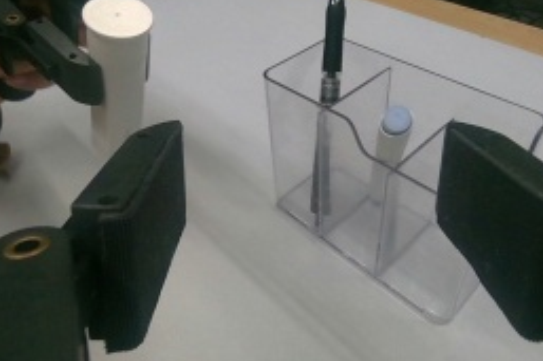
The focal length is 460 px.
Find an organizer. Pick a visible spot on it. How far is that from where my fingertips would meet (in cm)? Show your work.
Where the fingertips would meet: at (298, 151), depth ≈ 11.2 cm
Organizer: at (375, 220), depth ≈ 23.0 cm
Ahead = object depth - fingertip depth = 23.0 - 11.2 = 11.8 cm
Right of the fingertips ≈ 4.8 cm
Down from the fingertips ≈ 4.2 cm
Straight-line distance = sqrt(ahead^2 + right^2 + down^2) = sqrt(11.8^2 + 4.8^2 + 4.2^2) = 13.4 cm
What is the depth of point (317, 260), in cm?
27.2
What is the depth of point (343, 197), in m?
0.242
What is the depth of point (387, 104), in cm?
26.8
